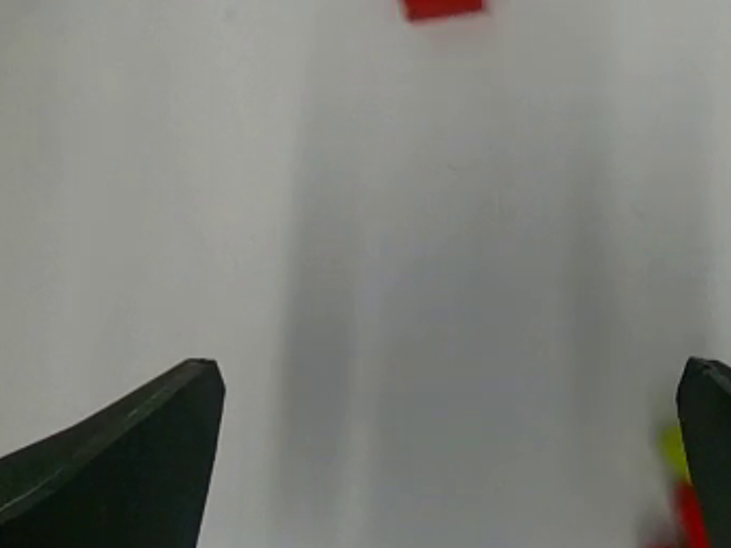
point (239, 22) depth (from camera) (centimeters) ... 34.3
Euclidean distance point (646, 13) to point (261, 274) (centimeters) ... 17.5
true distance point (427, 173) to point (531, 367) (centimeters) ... 8.2
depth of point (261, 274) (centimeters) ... 31.7
